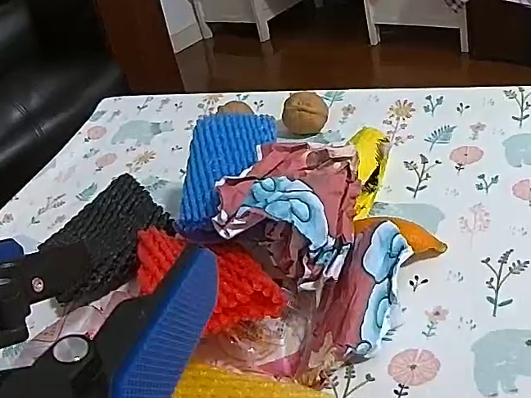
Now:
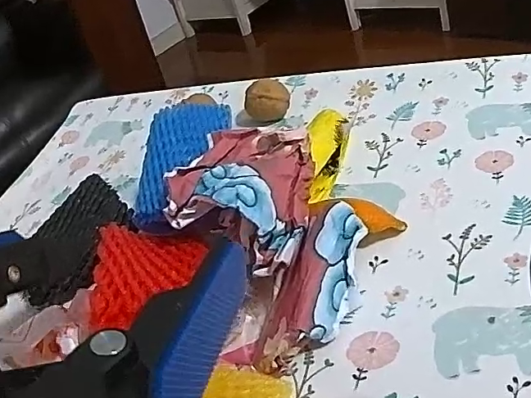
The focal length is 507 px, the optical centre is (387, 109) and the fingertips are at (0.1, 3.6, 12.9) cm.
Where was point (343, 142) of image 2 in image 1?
[383, 160]
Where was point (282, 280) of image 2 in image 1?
[323, 295]
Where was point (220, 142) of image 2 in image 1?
[270, 154]
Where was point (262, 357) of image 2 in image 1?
[307, 370]
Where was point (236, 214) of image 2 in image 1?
[287, 228]
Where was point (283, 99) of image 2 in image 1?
[322, 113]
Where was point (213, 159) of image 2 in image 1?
[263, 171]
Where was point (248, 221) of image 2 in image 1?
[301, 235]
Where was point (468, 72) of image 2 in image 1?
[505, 100]
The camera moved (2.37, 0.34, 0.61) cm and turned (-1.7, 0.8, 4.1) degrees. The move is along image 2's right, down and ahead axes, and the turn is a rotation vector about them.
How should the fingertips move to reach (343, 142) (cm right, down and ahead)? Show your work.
In image 1: (383, 160)
Lens distortion: small
Without the rotation = (383, 160) rotated by (1.7, -0.8, -4.1) degrees = (379, 145)
Shift in x = 379 - 343 = 36 px
Pixels from centre = 379 - 387 = -8 px
Depth = (focal length * move right - pixels from centre * move ahead) / shift = (507 * 2.37 - (-8) * 0.61) / 36 = (1201.59 - (-4.88)) / 36 = 1206.47 / 36 = 33.5 cm
Right of the camera = (x - centre x) * depth / focal length = (343 - 387) * 33.5 / 507 = -2.9 cm
Down from the camera = (y - centre y) * depth / focal length = (142 - 109) * 33.5 / 507 = 2.2 cm
Offset = (right, down, depth) - fingertips = (-2.9, 2.2, 33.5) - (0.1, 3.6, 12.9) = (-3.0, -1.4, 20.6) cm
Between the fingers? no
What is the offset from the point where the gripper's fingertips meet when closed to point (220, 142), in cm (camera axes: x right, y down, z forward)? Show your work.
In image 1: (270, 154)
Lens distortion: too large to triangulate
Estimated depth: about 25.5 cm
Right of the camera: about -8.8 cm
Down from the camera: about 1.7 cm
Offset = (right, down, depth) - fingertips = (-8.8, 1.7, 25.5) - (0.1, 3.6, 12.9) = (-8.9, -1.9, 12.6) cm
Between the fingers? no
